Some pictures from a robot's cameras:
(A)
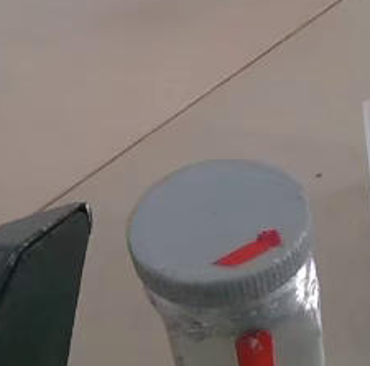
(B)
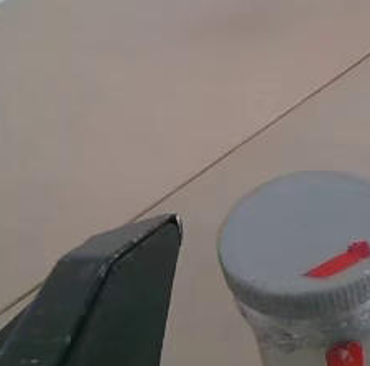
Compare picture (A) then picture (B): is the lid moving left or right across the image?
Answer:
right
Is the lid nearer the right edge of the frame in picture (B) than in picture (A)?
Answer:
yes
